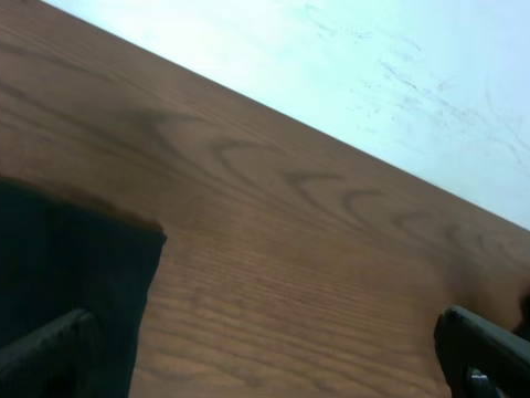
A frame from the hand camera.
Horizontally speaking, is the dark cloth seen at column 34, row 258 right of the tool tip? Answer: No
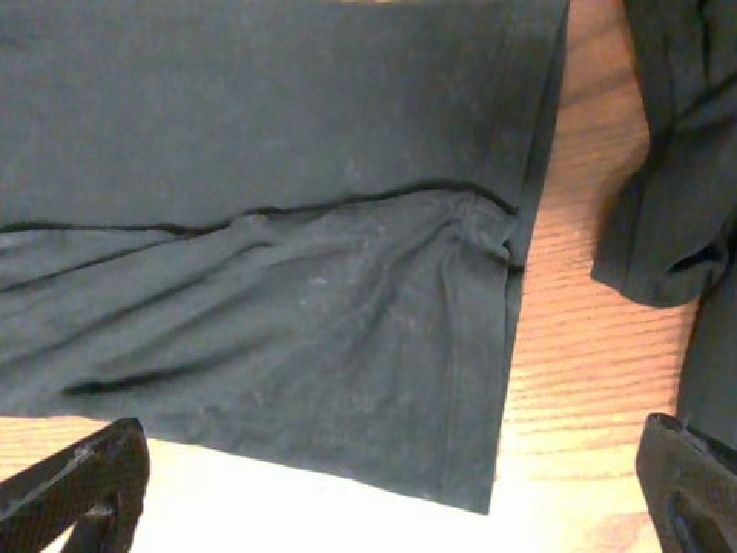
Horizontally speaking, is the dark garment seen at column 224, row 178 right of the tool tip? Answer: No
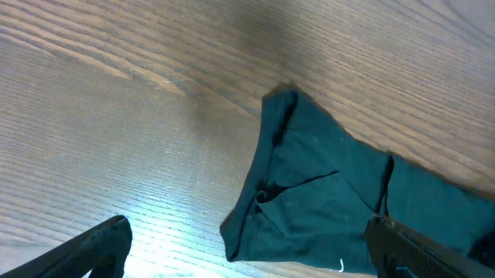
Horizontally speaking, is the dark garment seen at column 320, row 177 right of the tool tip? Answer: Yes
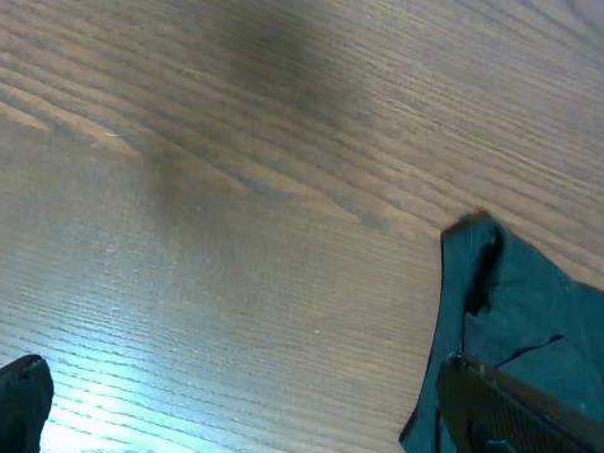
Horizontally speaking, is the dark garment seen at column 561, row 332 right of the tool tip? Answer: Yes
